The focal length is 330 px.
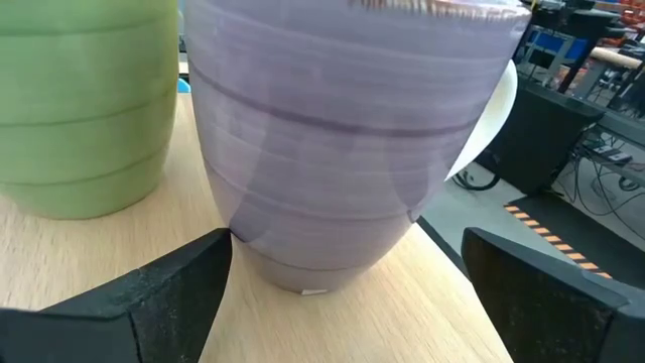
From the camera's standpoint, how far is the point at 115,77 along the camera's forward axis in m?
0.11

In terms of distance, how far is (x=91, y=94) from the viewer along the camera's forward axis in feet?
0.35

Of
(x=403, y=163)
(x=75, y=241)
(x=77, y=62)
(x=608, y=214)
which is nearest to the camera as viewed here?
(x=403, y=163)

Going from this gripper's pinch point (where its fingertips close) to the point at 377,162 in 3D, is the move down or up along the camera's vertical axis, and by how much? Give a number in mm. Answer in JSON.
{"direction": "up", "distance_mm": 23}

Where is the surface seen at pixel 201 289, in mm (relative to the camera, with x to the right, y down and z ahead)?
(-31, 27, 85)

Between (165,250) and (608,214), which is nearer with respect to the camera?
(165,250)

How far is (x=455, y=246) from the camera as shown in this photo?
1553mm

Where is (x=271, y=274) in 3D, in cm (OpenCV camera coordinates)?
(-1.7, 3.1, 11.2)

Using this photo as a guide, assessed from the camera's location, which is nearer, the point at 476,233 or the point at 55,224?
the point at 476,233

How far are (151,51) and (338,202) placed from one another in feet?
0.30

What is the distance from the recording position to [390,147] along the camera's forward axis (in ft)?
0.22

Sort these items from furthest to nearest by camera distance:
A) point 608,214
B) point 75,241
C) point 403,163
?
1. point 608,214
2. point 75,241
3. point 403,163

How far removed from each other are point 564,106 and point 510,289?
210.5 centimetres

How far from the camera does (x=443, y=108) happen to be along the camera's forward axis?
63 mm

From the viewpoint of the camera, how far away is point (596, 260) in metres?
1.63

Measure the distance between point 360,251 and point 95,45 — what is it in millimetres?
102

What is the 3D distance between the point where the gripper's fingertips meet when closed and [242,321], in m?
0.05

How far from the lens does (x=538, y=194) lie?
2038 millimetres

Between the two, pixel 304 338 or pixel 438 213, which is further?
pixel 438 213

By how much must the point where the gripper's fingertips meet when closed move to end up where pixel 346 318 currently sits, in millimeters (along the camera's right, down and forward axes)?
(-1, 32, 13)

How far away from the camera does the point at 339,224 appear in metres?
0.08

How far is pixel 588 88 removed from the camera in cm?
190.8

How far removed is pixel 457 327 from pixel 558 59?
9.173ft

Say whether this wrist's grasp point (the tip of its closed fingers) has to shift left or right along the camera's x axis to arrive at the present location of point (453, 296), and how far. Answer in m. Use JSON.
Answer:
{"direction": "right", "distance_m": 0.045}

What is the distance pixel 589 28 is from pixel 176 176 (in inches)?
102.27

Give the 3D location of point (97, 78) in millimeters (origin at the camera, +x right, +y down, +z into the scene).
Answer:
(-73, -34, 106)

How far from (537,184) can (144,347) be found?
230.3 centimetres
